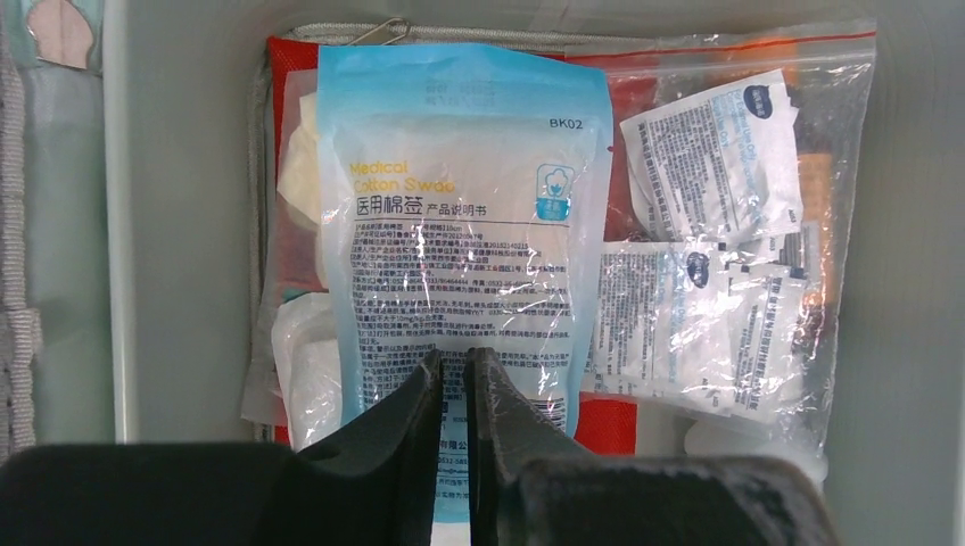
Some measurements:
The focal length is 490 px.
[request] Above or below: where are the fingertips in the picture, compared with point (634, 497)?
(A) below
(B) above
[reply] B
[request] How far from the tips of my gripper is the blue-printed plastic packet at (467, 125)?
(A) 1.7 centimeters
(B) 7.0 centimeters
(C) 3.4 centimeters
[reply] B
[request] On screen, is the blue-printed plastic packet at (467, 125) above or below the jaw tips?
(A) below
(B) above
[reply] B
